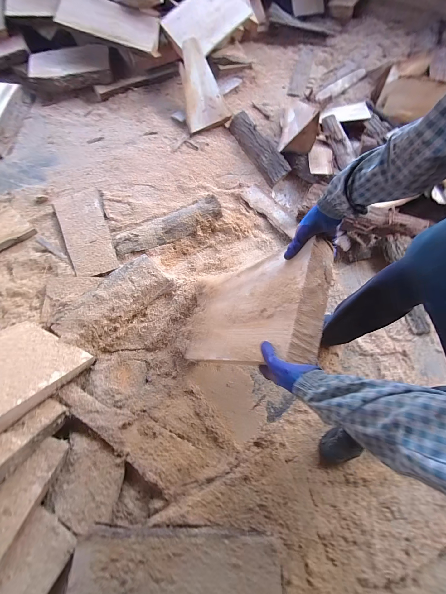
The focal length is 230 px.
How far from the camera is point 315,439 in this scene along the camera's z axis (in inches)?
32.46

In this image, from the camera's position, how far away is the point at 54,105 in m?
1.417

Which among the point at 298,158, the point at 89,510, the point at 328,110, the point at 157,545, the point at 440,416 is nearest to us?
the point at 440,416

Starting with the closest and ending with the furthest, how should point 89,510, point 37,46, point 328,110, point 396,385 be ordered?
point 396,385 → point 89,510 → point 328,110 → point 37,46

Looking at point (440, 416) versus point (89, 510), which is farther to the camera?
point (89, 510)

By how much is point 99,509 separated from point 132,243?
3.088ft

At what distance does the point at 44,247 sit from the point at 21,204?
300 mm

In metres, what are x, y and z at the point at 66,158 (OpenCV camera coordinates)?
(-0.847, -0.750, 1.263)

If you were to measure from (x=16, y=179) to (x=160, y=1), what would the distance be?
1.308 metres

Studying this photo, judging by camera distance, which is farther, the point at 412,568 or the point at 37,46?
the point at 37,46

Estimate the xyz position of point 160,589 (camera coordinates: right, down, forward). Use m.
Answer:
(-0.147, 0.683, 0.543)

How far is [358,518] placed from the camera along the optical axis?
75.9 centimetres

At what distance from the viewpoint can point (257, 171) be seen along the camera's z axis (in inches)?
49.36

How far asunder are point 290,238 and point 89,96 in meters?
1.526

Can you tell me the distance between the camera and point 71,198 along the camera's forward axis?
3.773 feet

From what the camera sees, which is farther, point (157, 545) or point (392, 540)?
point (392, 540)

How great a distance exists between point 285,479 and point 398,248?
1.050m

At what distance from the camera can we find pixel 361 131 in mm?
1241

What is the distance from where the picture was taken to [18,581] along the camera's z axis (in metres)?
0.553

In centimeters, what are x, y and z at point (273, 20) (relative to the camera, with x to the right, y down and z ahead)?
(36.2, -199.2, 167.4)

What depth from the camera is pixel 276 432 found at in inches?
32.37

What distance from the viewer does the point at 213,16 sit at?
138.7 cm

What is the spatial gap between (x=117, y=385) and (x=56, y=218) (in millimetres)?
856
